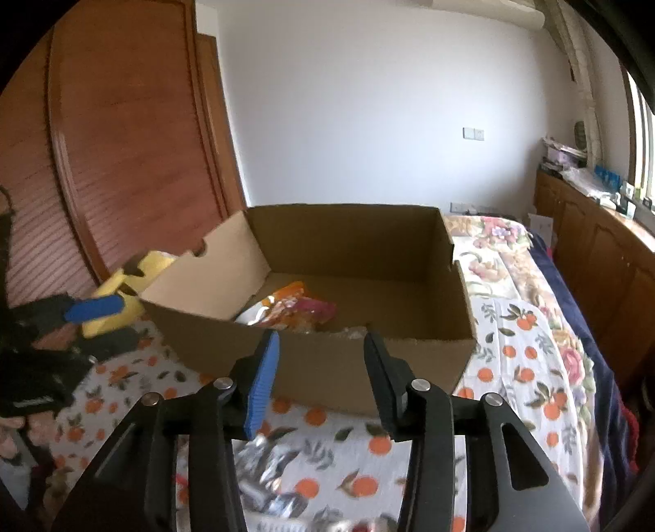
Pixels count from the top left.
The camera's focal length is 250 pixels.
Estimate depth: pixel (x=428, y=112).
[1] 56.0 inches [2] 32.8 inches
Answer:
1
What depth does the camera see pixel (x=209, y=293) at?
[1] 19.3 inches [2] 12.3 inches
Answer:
2
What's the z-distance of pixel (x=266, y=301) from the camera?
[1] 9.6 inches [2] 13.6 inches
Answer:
2
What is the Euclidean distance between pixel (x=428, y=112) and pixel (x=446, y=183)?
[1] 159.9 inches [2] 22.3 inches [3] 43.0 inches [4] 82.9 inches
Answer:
2
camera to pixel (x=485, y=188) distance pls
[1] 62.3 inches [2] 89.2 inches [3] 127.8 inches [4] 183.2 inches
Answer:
1
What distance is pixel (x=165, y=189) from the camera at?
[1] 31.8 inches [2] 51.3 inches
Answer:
1
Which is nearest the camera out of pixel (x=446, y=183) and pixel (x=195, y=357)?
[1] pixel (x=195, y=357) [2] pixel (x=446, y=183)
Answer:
1
